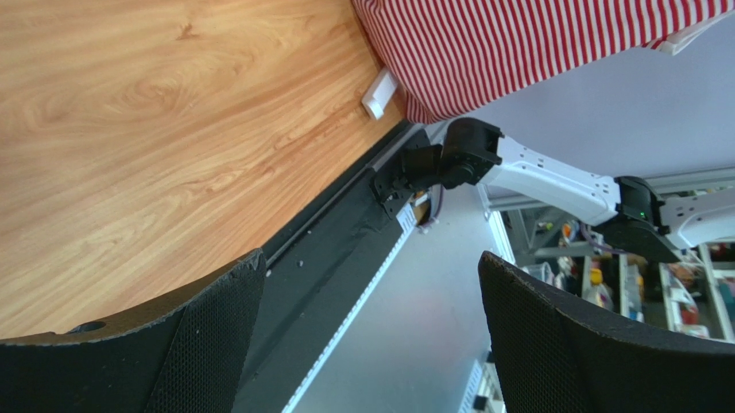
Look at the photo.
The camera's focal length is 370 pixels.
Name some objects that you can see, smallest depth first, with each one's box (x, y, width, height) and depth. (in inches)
red striped cloth: [353, 0, 382, 123], 20.3 in
small white block: [362, 68, 36, 52], 20.9 in
metal shelving rack: [506, 206, 67, 60], 124.3 in
metal shelving rack: [659, 264, 24, 68], 143.7 in

